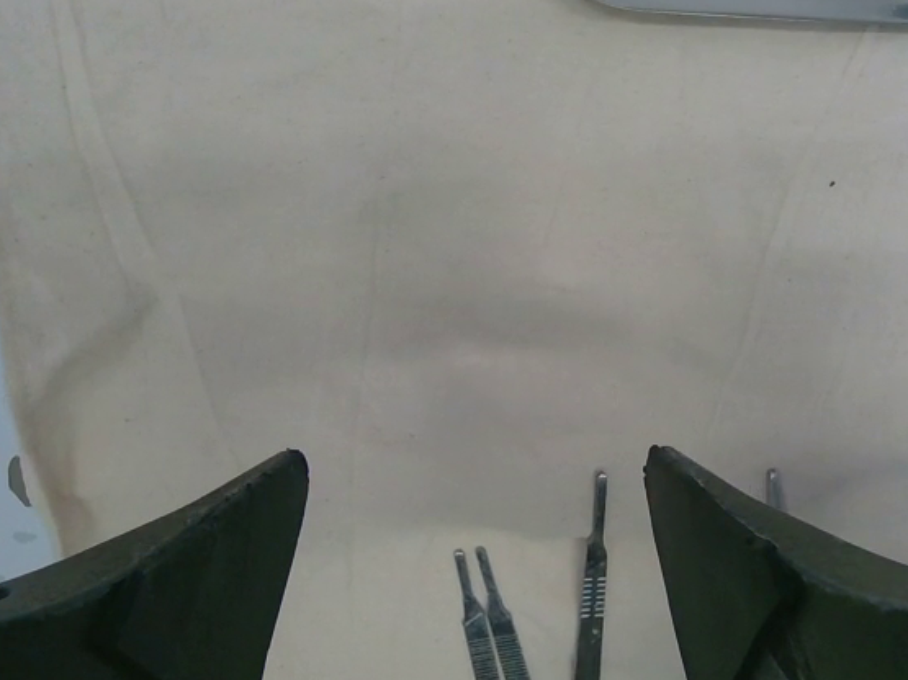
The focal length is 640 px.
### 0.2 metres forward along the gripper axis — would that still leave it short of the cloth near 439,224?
no

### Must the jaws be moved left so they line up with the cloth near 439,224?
yes

